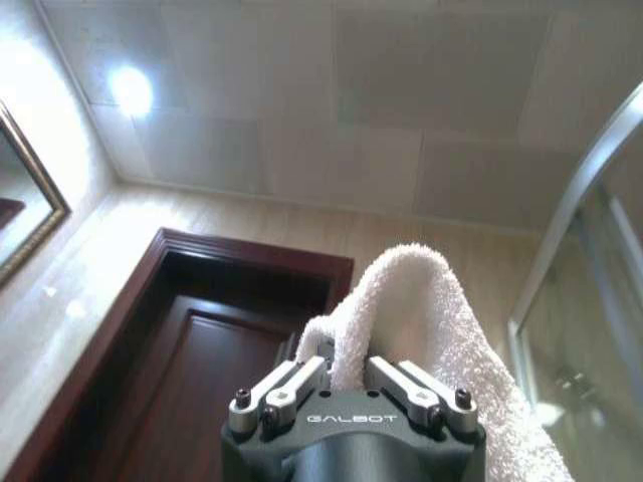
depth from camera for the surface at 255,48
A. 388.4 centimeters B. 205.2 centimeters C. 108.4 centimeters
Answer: C
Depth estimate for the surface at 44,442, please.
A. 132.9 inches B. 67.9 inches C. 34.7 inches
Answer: C
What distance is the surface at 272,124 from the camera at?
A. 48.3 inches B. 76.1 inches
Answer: A
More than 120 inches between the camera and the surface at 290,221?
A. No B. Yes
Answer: A
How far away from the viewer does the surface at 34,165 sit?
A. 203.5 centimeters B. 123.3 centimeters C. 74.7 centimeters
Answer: B
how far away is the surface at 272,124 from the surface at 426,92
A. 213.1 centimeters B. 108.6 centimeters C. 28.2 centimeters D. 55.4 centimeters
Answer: D
